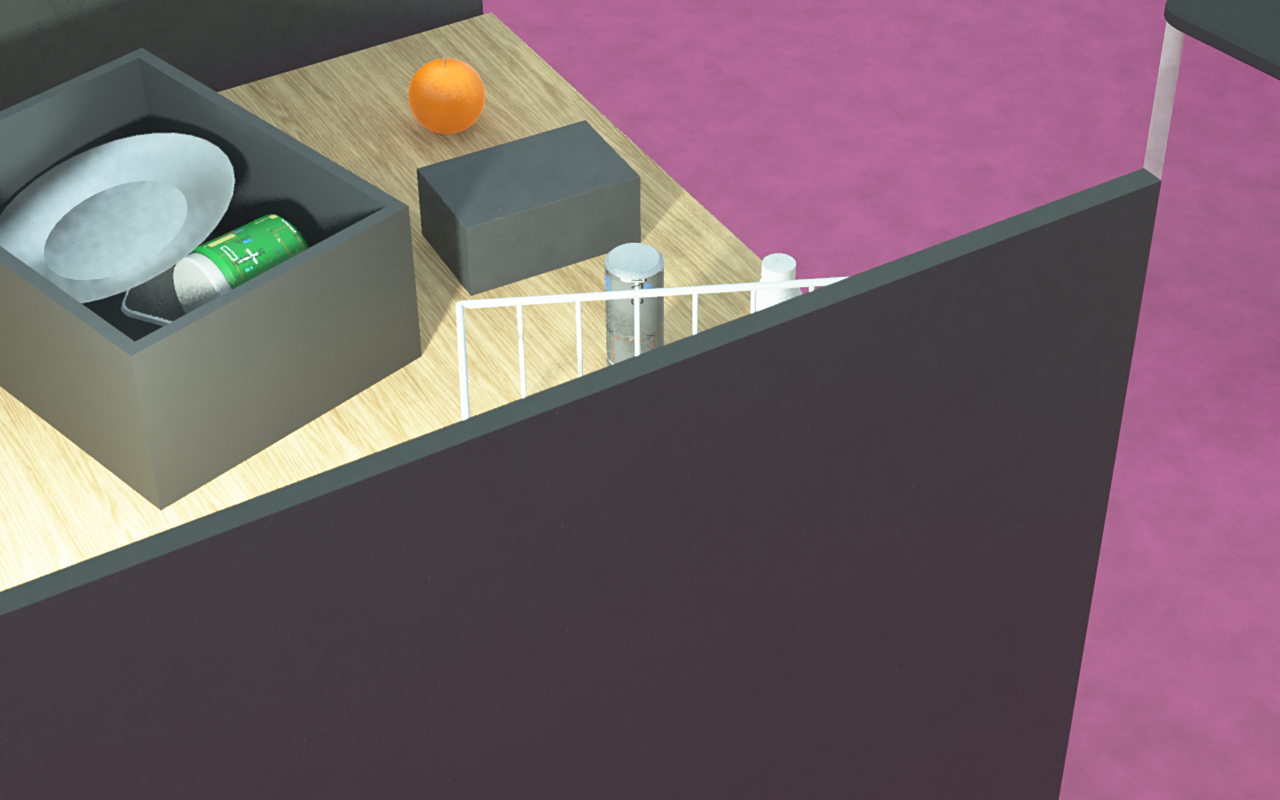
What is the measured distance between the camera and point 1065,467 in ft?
5.87

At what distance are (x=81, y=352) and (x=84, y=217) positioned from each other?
0.26m

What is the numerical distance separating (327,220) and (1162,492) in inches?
55.91

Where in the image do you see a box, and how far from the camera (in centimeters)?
[529, 206], 215.2 centimeters

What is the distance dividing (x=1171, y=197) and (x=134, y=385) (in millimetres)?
2181

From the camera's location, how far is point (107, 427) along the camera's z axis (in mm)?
1936

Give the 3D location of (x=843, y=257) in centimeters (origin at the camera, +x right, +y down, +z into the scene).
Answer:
(31.6, -22.1, 347.8)

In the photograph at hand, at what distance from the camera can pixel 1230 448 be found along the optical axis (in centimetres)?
311.9

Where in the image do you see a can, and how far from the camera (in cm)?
[620, 313], 200.4 cm

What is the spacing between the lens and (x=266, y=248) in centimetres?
201.5

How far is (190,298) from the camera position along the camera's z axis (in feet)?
6.64

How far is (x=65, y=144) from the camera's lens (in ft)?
7.16

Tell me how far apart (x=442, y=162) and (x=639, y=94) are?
1.68 metres

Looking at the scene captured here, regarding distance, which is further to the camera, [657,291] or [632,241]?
[632,241]

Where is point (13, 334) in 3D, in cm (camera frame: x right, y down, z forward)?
(-55.6, -5.8, 199.1)

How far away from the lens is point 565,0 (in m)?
4.11

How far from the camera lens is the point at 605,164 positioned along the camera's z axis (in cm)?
220.8

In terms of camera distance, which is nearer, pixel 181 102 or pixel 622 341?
pixel 622 341

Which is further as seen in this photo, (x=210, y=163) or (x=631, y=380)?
(x=210, y=163)
